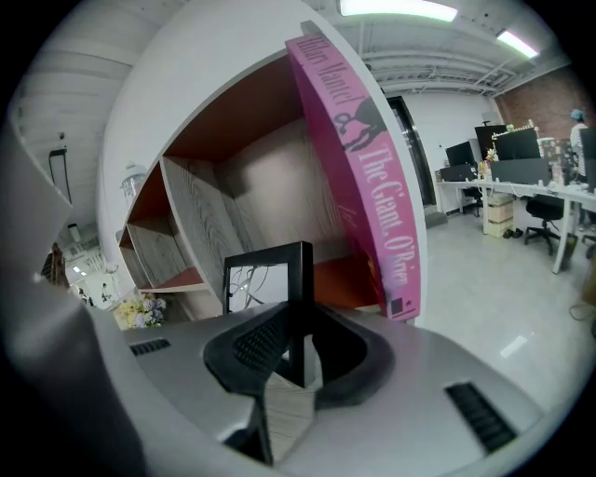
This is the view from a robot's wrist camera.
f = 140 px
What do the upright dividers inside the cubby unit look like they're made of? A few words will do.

Wood or wood-look board

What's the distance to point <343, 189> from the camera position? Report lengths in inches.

5.0

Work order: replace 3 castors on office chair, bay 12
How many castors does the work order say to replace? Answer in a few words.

3 castors

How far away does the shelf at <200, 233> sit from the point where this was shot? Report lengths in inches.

7.5

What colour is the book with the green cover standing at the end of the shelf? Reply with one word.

Pink

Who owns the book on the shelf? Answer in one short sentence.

I can't tell from the photo who owns it.

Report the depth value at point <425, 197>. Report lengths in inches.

89.7

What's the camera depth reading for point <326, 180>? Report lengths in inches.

9.1

